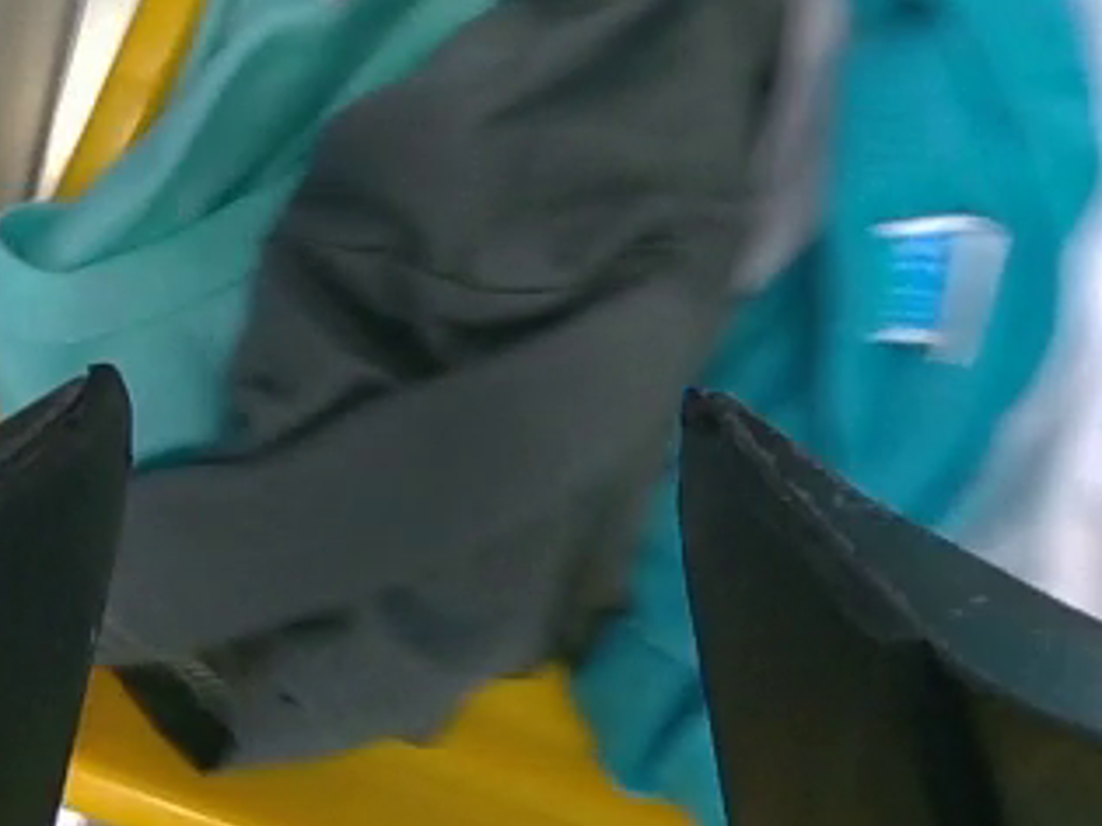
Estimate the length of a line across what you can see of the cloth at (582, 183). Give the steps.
Real size ≈ 7.3 cm
Opposite edges: (396, 83), (735, 265)
Size in pixels = √((735 − 396)² + (265 − 83)²) = 385 px
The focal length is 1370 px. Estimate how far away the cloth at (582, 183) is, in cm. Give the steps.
Distance from the camera = focal length × real size ÷ size in pixels = 1370 × 7.3 ÷ 385 = 26.0 cm
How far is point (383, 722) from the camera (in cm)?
27.2
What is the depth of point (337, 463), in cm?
25.1
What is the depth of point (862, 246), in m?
0.25
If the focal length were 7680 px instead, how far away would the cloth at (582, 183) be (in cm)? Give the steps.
Distance from the camera = focal length × real size ÷ size in pixels = 7680 × 7.3 ÷ 385 = 145.6 cm
